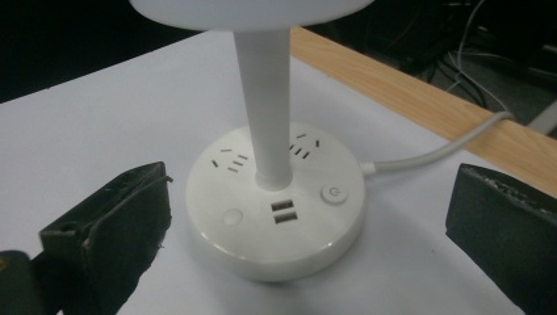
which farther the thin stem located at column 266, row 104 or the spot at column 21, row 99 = spot at column 21, row 99
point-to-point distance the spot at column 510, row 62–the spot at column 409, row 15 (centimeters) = 62
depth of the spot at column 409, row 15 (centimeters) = 126
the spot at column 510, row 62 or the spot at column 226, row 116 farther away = spot at column 510, row 62
